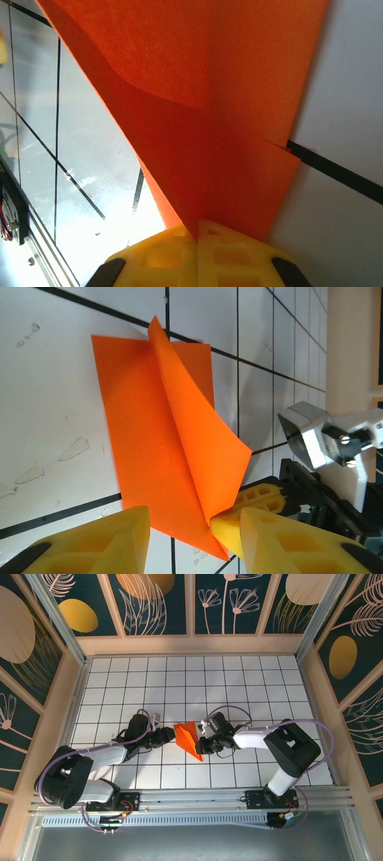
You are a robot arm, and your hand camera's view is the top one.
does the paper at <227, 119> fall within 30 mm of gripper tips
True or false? false
